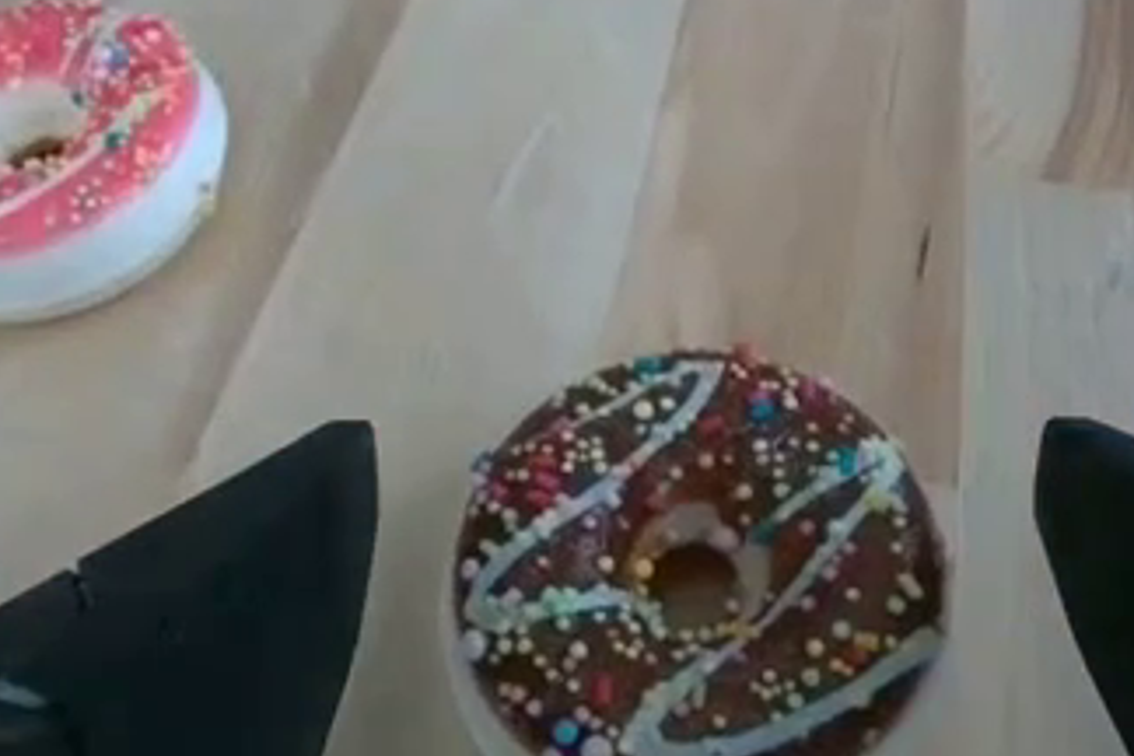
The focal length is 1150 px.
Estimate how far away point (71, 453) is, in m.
0.133
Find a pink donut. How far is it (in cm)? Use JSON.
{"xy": [29, 141], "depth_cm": 15.4}
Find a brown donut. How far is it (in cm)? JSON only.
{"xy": [698, 467], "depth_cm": 11.0}
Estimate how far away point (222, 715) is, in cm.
7.3
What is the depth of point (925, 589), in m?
0.101
